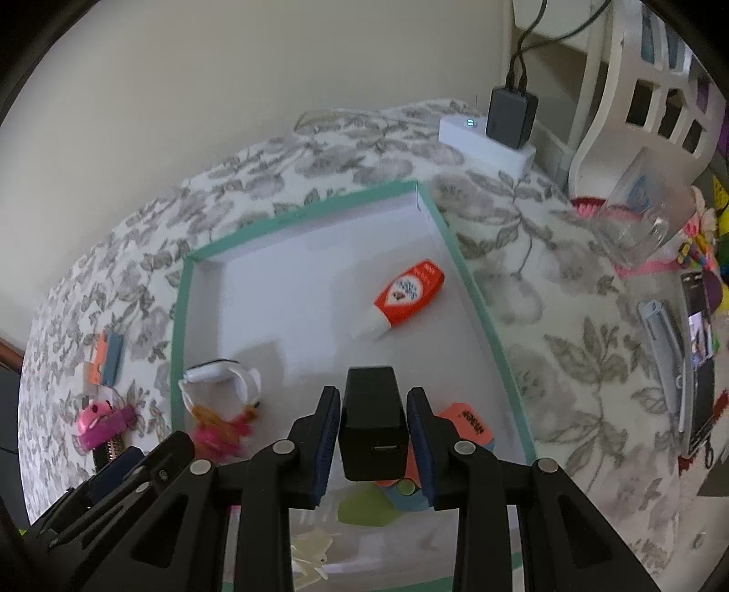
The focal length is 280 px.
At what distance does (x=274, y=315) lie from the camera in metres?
0.217

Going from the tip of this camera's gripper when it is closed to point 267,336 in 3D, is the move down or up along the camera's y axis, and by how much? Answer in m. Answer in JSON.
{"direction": "up", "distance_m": 0.024}

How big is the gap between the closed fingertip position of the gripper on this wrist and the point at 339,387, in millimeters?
62

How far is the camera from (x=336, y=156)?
30.3cm

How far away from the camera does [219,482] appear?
62mm

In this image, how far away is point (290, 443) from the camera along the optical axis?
7.6 cm

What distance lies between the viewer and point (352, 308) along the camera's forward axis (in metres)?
0.209

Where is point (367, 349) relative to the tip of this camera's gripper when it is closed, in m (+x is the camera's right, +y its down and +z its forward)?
(-0.002, -0.016, 0.065)

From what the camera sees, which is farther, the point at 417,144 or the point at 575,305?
the point at 417,144

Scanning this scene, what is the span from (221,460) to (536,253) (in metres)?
0.293

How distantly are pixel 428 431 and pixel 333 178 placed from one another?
28.5 cm

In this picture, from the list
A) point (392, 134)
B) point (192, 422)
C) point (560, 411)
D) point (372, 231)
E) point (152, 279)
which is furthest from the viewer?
point (392, 134)

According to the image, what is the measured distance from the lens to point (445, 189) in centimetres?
25.5

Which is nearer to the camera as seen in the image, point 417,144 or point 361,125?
point 417,144

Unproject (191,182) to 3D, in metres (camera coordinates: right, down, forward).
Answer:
(-0.292, -0.228, 0.351)

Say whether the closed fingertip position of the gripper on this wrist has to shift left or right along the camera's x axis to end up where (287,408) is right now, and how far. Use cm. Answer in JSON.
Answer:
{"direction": "left", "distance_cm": 5.9}

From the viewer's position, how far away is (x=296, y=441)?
81 millimetres

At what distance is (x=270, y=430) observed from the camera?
180 millimetres

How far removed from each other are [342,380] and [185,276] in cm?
18.0

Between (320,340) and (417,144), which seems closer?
(320,340)

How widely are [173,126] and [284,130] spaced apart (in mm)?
200

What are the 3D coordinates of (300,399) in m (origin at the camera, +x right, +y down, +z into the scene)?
(-0.049, 0.055, 0.187)

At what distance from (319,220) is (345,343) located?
0.118m

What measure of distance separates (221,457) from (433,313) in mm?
177

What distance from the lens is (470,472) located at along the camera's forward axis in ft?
0.209

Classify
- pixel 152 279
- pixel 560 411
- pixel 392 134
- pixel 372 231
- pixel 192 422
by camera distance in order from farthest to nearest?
1. pixel 392 134
2. pixel 152 279
3. pixel 372 231
4. pixel 192 422
5. pixel 560 411

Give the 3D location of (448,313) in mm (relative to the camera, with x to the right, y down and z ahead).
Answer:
(57, -5, 197)
